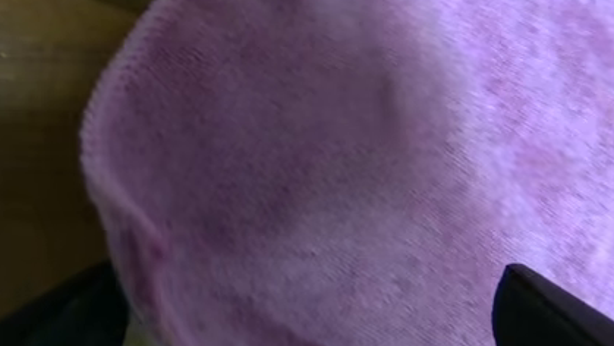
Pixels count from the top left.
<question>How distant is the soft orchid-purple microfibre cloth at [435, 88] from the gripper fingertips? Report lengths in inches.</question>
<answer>roughly 3.2 inches</answer>
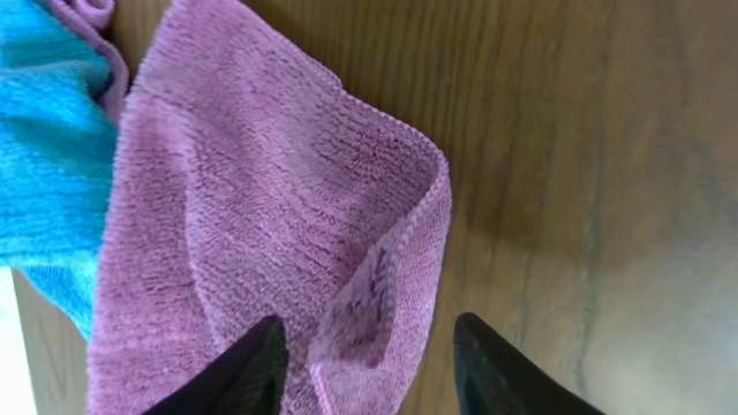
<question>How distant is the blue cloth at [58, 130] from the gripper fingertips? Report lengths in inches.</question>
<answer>roughly 6.6 inches</answer>
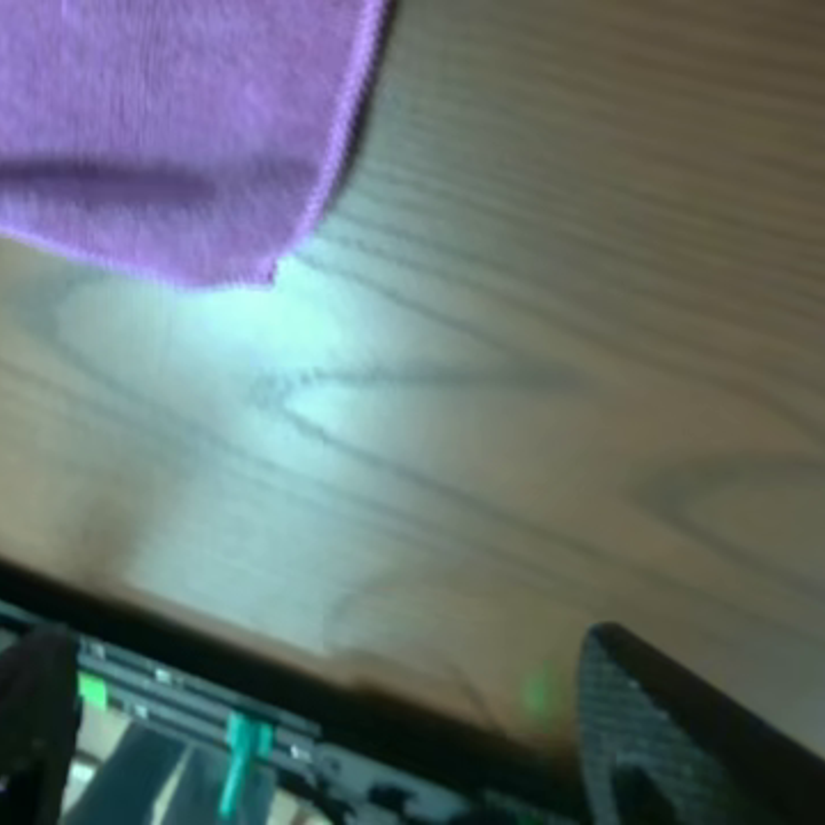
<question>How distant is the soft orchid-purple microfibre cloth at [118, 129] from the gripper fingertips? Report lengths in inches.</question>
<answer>roughly 7.5 inches</answer>
